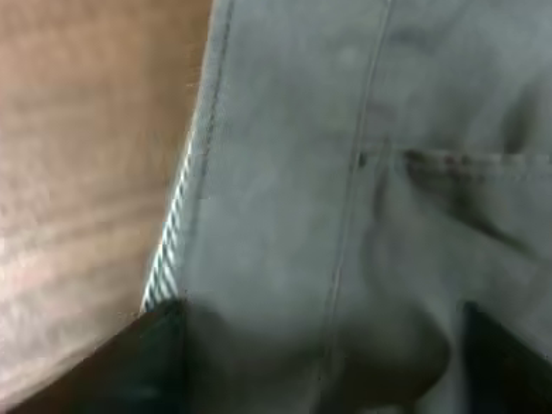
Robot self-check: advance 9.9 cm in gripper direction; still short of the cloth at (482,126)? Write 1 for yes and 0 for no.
0
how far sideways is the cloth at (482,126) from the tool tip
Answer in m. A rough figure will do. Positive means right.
+0.05
